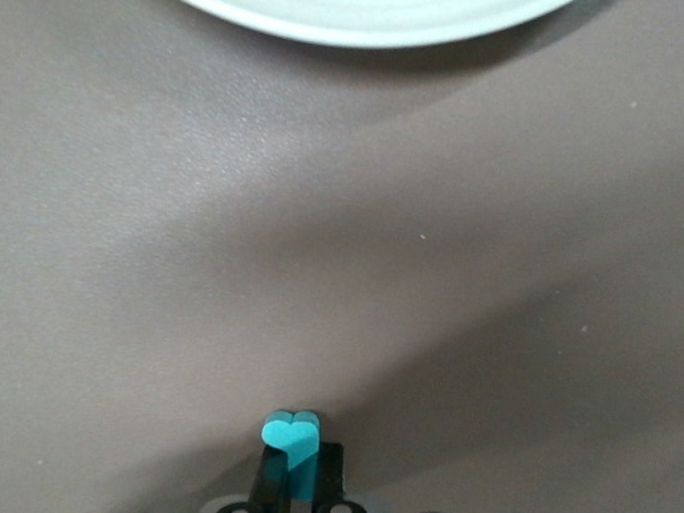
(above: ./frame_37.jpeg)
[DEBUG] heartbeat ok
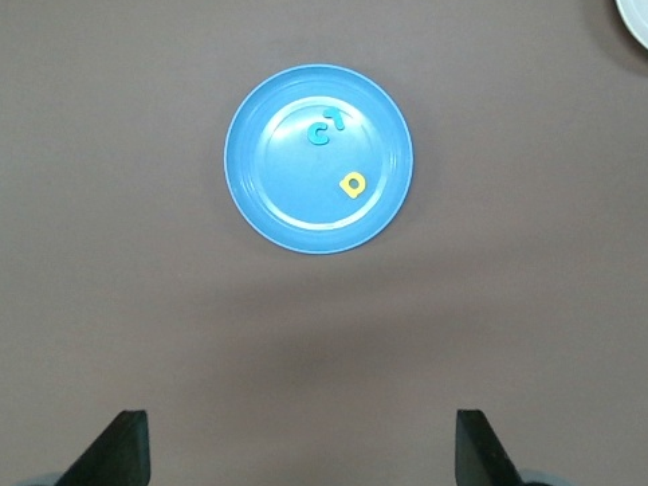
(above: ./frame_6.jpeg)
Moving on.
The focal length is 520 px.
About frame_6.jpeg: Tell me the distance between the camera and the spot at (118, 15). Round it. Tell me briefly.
Close to 54 cm.
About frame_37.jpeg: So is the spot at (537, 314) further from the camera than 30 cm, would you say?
No
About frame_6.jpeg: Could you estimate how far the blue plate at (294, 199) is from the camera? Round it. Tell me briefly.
Roughly 57 cm.
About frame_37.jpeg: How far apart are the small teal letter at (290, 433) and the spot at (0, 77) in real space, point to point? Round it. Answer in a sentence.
That's roughly 13 cm.
